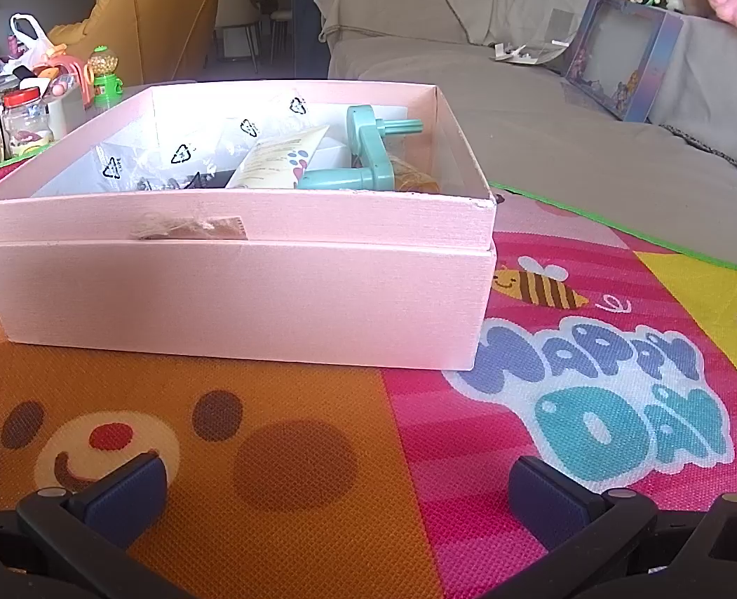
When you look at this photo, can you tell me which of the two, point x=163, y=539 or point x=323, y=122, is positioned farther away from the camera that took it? point x=323, y=122
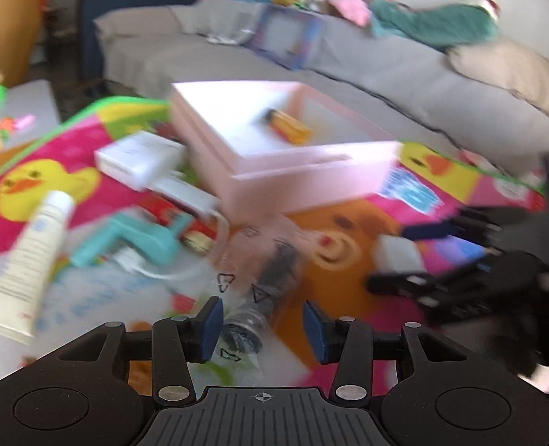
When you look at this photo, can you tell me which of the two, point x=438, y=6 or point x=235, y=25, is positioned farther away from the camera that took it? point x=235, y=25
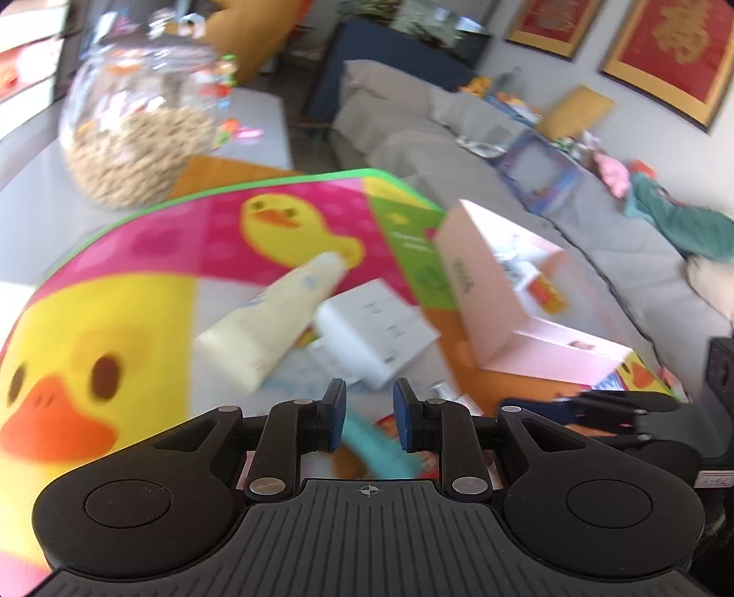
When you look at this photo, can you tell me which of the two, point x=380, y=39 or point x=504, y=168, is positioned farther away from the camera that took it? point x=380, y=39
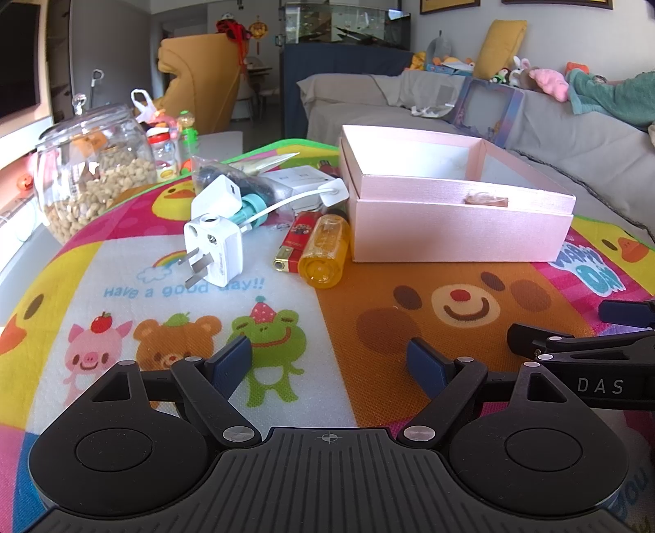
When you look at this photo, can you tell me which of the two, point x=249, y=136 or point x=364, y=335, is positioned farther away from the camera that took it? point x=249, y=136
